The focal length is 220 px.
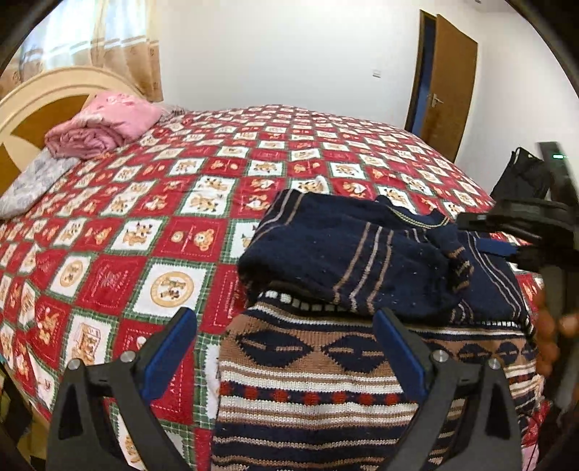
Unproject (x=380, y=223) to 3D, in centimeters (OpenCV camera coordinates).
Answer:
(14.6, -3.7, 31.0)

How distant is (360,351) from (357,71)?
238.5cm

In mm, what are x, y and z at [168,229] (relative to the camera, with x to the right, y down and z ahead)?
(-173, -27, 303)

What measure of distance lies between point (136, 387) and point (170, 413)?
140 millimetres

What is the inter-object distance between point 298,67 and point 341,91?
0.482 m

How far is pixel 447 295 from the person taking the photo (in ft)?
0.646

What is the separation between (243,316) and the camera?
184 mm

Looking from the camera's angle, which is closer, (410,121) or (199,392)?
(199,392)

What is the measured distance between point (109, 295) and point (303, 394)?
24.2 cm

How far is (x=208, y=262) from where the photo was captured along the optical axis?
265 millimetres

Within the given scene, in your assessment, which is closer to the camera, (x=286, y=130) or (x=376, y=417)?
(x=376, y=417)

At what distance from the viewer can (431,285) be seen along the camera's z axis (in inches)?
8.35

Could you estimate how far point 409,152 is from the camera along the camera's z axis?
0.707 metres

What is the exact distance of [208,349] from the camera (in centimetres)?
18.2

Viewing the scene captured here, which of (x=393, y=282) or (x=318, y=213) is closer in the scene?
(x=393, y=282)

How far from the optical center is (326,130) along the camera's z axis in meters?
0.813

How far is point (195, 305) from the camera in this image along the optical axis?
217 millimetres

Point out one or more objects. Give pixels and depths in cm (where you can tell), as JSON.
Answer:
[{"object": "brown door", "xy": [449, 90]}, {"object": "cream headboard", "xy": [32, 109]}, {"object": "pink folded blanket", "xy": [105, 127]}, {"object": "black bag", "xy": [521, 178]}, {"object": "navy knitted sweater", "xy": [343, 260], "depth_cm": 22.7}]
